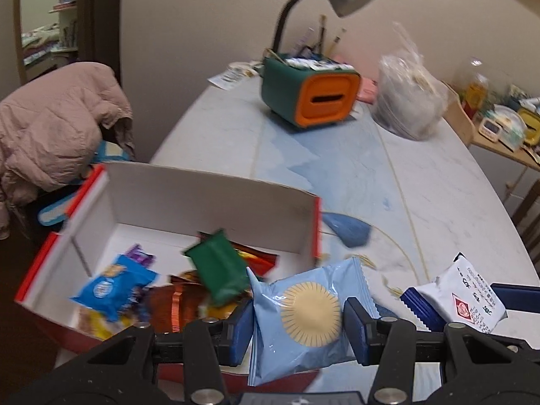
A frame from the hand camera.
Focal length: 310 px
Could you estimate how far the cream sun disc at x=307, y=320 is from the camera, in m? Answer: 0.141 m
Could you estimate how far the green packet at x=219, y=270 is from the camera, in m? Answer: 0.298 m
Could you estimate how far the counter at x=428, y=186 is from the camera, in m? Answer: 0.633 m
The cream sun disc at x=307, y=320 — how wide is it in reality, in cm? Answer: 2.8 cm
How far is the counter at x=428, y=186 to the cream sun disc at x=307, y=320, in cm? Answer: 58.1 cm
